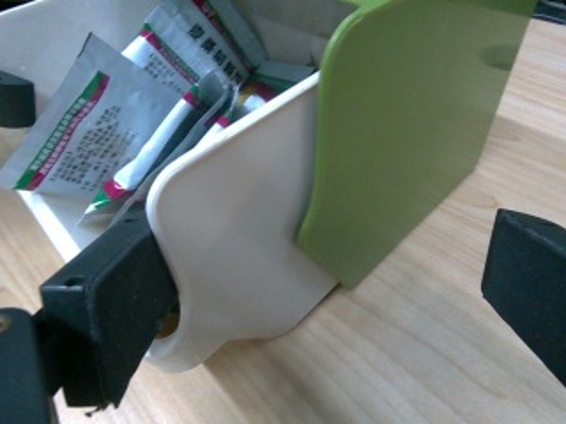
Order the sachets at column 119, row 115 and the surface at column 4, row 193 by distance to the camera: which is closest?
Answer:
The sachets at column 119, row 115
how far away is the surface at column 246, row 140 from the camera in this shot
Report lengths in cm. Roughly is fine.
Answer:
About 8 cm
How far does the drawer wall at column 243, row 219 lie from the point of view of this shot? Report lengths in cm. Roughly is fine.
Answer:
About 9 cm
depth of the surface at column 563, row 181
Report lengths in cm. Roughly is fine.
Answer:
About 22 cm
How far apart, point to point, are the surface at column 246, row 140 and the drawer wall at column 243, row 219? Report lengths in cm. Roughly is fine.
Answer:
About 2 cm
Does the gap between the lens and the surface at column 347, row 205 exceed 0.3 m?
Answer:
No
